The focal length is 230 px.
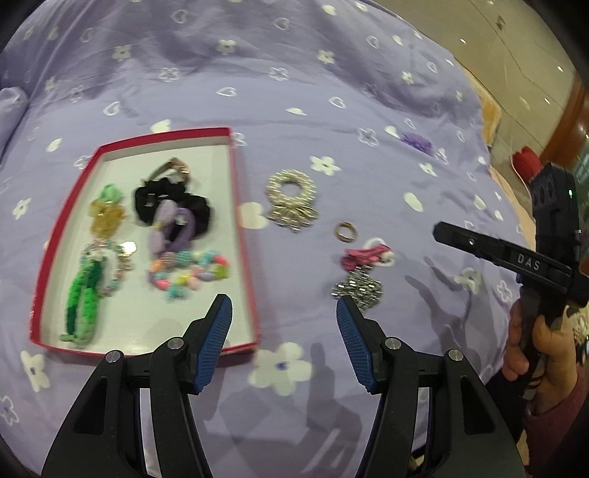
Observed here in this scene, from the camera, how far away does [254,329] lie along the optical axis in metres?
0.140

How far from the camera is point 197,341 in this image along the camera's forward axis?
7.6cm

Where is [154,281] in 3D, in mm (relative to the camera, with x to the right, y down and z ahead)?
(-108, 33, 165)

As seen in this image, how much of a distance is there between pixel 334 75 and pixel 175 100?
38.2 cm

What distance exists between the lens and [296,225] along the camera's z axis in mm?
231

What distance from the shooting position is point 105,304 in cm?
14.8

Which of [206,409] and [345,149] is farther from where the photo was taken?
[345,149]

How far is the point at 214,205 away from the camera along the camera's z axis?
0.232 meters

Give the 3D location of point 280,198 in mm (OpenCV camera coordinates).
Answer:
(-4, -47, 244)

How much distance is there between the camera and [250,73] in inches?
15.55

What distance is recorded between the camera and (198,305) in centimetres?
16.6

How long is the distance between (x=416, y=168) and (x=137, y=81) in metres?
0.586

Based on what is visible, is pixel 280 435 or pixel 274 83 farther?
pixel 274 83

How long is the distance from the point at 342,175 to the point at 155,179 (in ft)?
0.810

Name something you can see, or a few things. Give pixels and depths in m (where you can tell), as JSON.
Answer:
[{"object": "pink hair clip", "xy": [364, 255], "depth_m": 0.211}, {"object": "metal ring", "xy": [346, 232]}, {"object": "red tray", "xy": [221, 306], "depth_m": 0.100}, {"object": "purple scrunchie", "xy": [416, 141], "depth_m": 0.393}, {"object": "pearl bracelet", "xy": [292, 189]}]

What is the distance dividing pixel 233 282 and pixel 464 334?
0.805 ft

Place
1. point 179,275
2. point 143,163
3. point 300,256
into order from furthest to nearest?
point 143,163 → point 300,256 → point 179,275

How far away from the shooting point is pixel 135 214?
21.0 cm
